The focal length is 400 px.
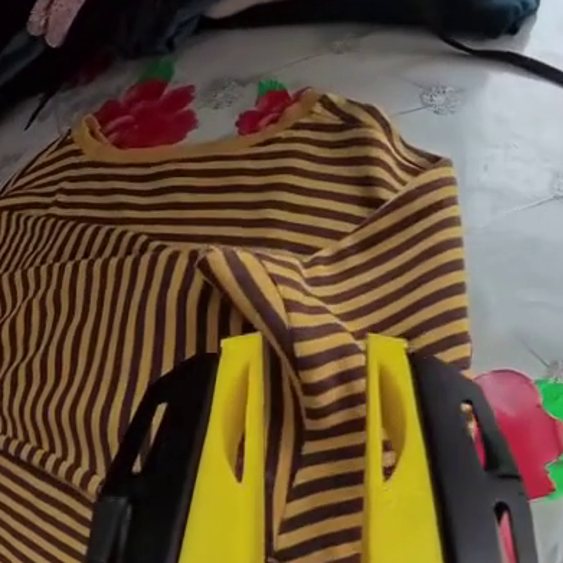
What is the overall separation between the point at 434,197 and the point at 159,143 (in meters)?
0.24

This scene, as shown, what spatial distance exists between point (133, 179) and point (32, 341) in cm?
15.5

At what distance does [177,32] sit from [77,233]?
0.24 metres

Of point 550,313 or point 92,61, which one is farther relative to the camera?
point 92,61

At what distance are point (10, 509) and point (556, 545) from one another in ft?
1.20

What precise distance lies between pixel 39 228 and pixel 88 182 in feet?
0.20

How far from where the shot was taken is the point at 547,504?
0.16 meters

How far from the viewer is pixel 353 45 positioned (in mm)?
339

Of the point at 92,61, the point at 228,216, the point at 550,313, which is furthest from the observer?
the point at 92,61

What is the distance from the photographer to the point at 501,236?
0.757ft

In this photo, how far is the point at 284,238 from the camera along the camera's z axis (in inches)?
10.38

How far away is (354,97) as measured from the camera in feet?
1.01

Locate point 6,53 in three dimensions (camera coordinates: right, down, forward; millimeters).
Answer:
(-339, -296, 400)

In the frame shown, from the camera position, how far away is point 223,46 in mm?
387

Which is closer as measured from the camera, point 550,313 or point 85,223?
point 550,313

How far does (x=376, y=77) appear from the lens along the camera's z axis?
31.5cm

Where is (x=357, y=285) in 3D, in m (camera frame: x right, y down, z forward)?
(0.044, 0.002, 0.230)

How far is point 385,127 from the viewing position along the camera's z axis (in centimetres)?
26.8

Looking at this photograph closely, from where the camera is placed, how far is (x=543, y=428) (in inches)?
7.03

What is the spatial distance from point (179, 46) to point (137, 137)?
0.14 m

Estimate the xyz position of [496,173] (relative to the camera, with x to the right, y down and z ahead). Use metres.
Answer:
(0.145, -0.078, 0.251)

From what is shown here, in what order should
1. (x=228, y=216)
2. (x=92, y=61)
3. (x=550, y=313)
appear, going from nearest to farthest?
1. (x=550, y=313)
2. (x=228, y=216)
3. (x=92, y=61)
